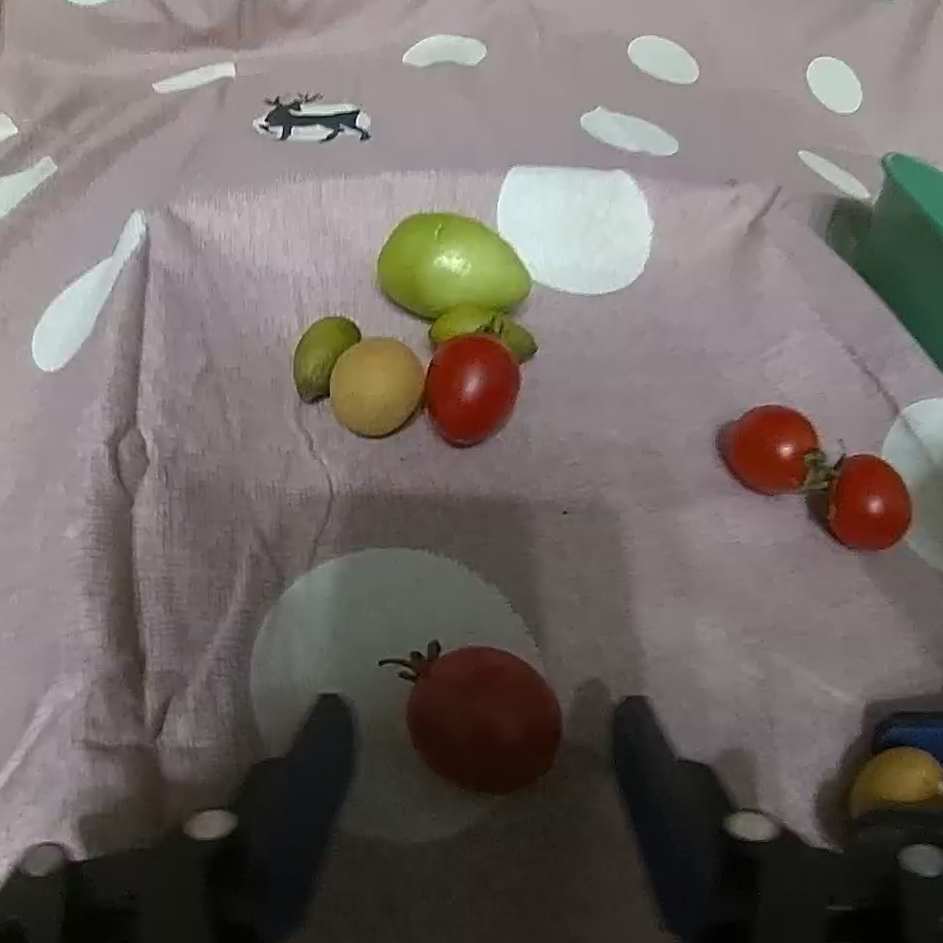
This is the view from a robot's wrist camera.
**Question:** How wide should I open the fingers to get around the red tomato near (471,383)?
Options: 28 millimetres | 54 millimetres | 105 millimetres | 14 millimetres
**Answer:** 28 millimetres

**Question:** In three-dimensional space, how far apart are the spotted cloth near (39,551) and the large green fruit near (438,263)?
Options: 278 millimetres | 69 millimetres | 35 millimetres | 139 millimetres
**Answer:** 139 millimetres

